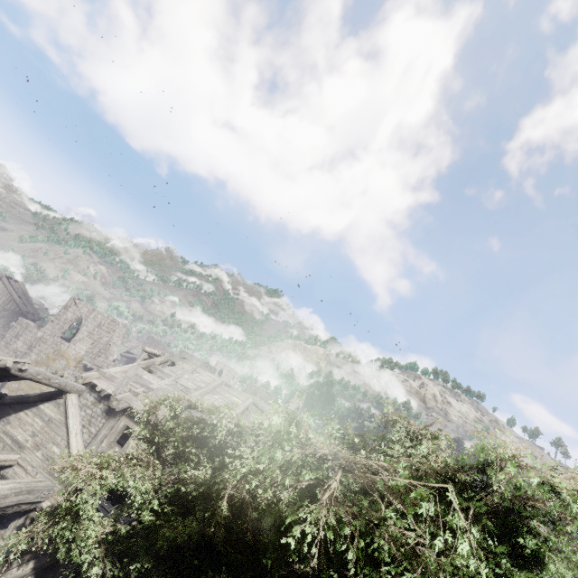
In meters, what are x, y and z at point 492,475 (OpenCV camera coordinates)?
(2.27, 2.08, 3.22)

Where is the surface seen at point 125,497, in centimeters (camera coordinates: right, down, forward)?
(-962, 1228, 1705)

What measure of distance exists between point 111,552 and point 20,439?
325 inches

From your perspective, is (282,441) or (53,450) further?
(53,450)

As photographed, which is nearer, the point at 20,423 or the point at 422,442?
the point at 422,442

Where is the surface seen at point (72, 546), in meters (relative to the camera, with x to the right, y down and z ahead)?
(-4.49, 5.35, 6.00)

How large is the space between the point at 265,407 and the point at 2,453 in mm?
12212

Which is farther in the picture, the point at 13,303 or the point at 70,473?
the point at 13,303

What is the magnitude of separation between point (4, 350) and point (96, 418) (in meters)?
26.5

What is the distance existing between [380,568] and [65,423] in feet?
43.1

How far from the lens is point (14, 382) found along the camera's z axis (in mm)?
28203

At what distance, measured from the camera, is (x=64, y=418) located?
37.9 ft

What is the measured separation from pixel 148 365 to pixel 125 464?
12.3m

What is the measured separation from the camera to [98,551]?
6.26 m

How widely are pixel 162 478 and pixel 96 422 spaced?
9.18m

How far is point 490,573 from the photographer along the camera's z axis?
3.21m

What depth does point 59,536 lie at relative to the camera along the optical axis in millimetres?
5934

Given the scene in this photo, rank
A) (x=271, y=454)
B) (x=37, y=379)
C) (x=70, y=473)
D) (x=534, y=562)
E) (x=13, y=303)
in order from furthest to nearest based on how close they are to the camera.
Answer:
(x=13, y=303) → (x=37, y=379) → (x=70, y=473) → (x=534, y=562) → (x=271, y=454)

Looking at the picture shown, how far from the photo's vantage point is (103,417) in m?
14.7

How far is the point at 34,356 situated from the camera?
29.4 metres

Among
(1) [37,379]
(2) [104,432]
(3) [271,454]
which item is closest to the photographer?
(3) [271,454]

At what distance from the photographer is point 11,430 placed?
11562 mm

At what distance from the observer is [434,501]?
3.73 metres
